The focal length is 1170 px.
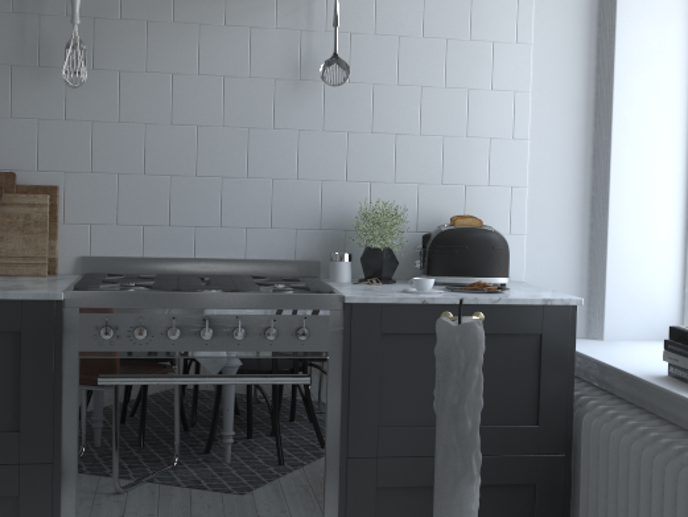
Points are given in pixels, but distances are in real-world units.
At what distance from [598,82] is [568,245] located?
59 cm

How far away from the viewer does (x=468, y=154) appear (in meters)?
4.05

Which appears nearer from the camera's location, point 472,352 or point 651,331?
point 472,352

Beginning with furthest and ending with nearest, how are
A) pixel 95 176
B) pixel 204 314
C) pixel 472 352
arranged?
pixel 95 176 > pixel 204 314 > pixel 472 352

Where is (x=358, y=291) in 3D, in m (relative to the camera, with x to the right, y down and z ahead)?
(0.05, 0.10, 3.55)

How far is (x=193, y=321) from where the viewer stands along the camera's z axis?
3.35m

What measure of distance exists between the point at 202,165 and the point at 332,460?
43.8 inches

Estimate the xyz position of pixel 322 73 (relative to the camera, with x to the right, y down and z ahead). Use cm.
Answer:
(-7, -61, 388)

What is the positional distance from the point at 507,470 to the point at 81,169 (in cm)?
167

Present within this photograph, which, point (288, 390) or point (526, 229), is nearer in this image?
point (288, 390)

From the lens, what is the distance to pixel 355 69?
157 inches

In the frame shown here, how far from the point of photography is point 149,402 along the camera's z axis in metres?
3.35

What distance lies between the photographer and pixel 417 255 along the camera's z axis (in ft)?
13.3

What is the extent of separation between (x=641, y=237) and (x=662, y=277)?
0.54ft

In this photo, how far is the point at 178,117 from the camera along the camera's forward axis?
3.91m

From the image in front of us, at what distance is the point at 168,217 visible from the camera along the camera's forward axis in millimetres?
3927

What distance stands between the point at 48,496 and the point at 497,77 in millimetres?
2003

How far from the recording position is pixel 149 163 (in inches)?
154

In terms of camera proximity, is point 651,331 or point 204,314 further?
point 651,331

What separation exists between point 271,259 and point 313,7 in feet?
2.82

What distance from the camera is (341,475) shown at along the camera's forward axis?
3.43 metres

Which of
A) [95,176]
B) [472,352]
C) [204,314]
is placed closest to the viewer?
[472,352]

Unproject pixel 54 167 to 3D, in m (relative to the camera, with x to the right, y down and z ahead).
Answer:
(-0.93, -0.29, 3.87)
